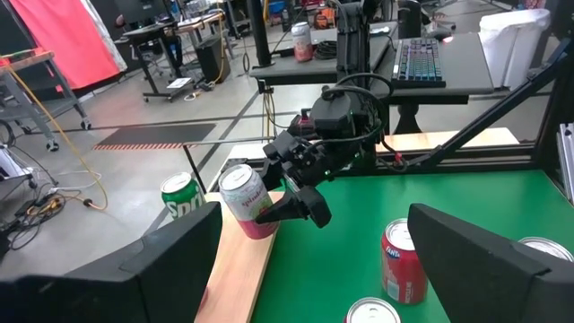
Sideways adjustment for the green can seen at (182, 194)?
Left by 193 millimeters
Current distance from fingertips to the red can seen at (404, 273)?
329 millimeters
What is the distance between the camera and the green can seen at (182, 194)?
492 millimeters
